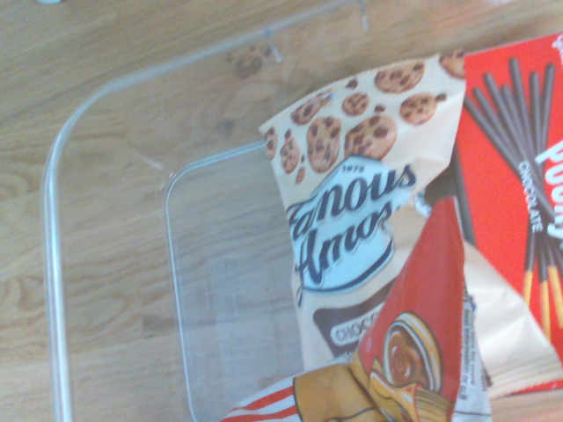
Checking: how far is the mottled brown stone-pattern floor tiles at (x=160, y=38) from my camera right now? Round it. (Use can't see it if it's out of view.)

can't see it

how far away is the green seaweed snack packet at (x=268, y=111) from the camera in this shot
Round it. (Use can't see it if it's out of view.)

can't see it

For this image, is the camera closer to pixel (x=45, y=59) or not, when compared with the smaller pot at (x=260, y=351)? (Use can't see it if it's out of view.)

can't see it

